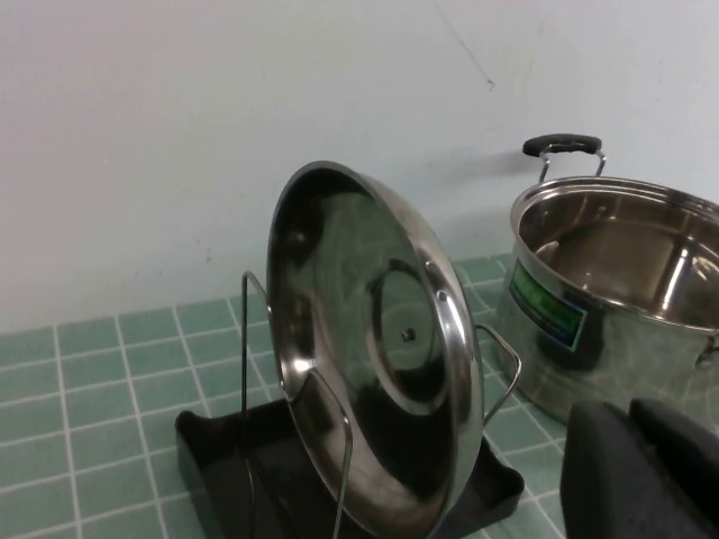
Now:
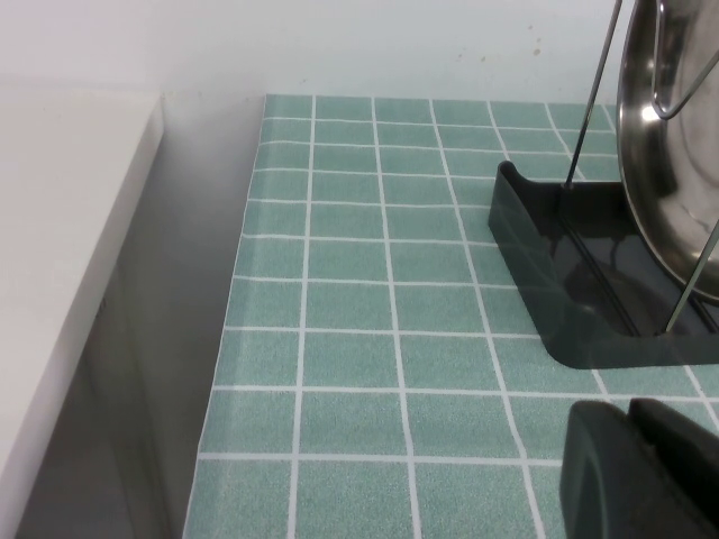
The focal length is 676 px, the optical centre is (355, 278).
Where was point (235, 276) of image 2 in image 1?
out of view
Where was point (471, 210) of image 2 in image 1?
[162, 456]
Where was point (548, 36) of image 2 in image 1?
[215, 247]
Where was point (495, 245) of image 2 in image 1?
[187, 494]
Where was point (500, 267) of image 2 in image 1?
[192, 522]
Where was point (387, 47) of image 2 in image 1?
[59, 282]
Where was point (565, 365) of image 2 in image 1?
out of view
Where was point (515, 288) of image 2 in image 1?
out of view
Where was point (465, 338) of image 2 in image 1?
out of view
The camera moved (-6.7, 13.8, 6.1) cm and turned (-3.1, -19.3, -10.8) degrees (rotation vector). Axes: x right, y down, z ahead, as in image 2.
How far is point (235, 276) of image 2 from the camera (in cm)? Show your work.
Match in image 1: out of view, so can't triangulate
Depth by eye ≈ 39.9 cm
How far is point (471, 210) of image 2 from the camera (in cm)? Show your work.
Match in image 1: (162, 456)
Lens distortion: small
Corrected for the turn = (162, 456) rotated by (3.1, 19.3, 10.8) degrees = (370, 394)
Parallax in y = 394 - 210 = 184 px
Pixels from centre = 394 - 278 = 116 px
Depth = (focal length * move down - pixels from centre * move ahead) / parallax = (676 * 13.8 - 116 * 6.1) / 184 = (9328.8 - 707.6) / 184 = 8621.2 / 184 = 46.9 cm
